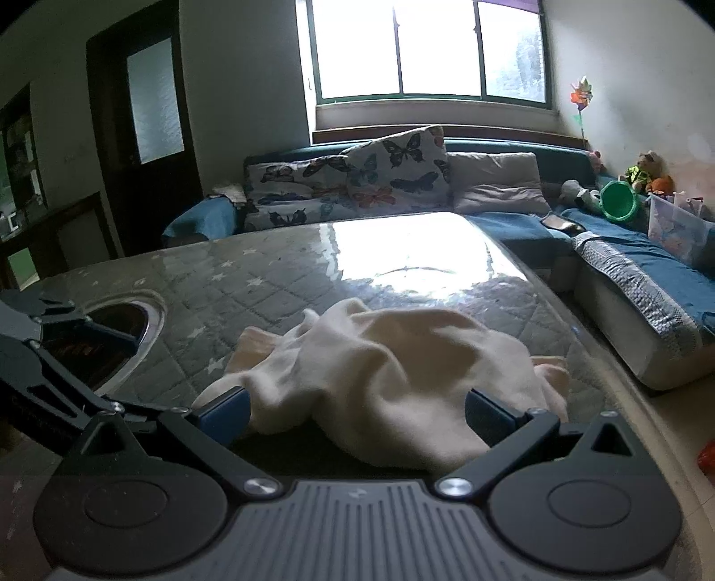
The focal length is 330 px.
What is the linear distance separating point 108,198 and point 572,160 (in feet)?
11.228

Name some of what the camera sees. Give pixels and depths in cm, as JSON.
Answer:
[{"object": "cream garment", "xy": [389, 371], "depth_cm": 19.9}]

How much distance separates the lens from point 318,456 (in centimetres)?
20.8

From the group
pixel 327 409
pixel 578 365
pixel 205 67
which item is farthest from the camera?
pixel 205 67

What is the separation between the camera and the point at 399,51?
2116 millimetres

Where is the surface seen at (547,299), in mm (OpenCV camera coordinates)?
(221, -11, 343)

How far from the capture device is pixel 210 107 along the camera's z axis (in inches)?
66.96

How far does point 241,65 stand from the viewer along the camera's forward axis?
5.142 feet

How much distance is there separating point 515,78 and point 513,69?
0.293ft

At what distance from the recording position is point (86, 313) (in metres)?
0.419

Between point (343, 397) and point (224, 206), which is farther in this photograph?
point (224, 206)

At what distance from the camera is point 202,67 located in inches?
60.42

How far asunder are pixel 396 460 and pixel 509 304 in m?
0.245

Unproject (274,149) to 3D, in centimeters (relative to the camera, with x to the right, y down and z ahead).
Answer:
(-54.0, -101.3, 189.4)

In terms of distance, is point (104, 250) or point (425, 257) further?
point (104, 250)

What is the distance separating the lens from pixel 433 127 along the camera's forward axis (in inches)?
65.72

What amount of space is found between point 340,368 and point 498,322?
199 millimetres

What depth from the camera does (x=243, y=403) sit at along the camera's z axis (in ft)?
0.391
